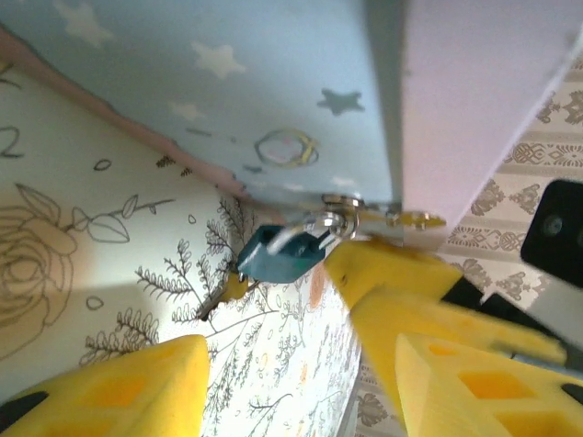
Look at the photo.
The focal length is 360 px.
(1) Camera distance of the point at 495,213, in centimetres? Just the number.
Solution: 57.3
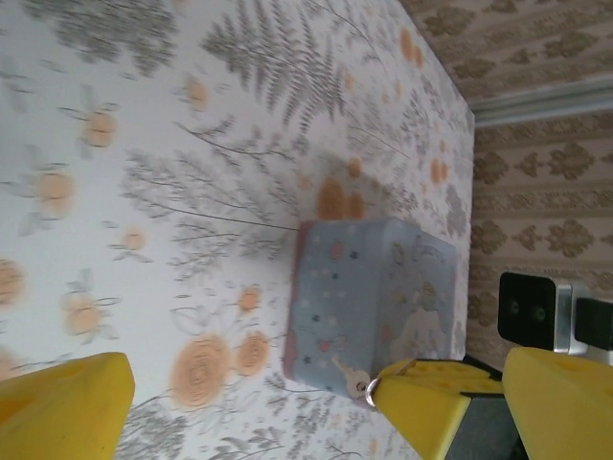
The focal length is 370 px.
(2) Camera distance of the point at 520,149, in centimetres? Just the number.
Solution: 72.7
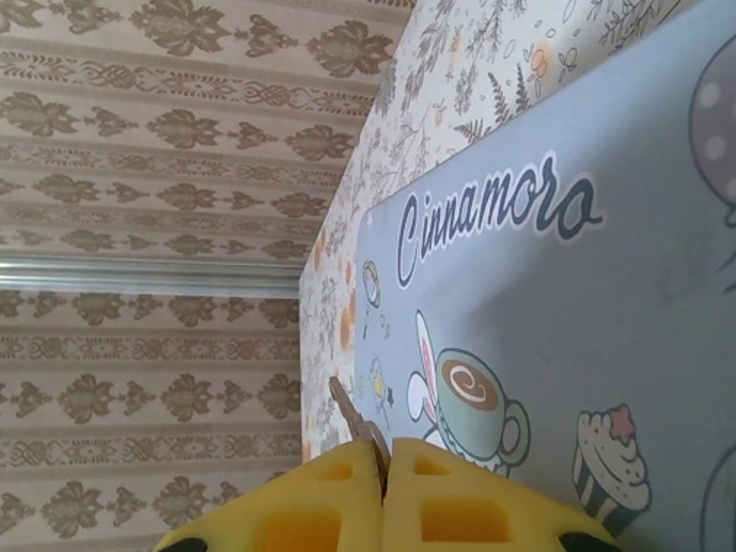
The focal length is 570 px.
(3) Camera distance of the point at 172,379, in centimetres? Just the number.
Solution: 83.9
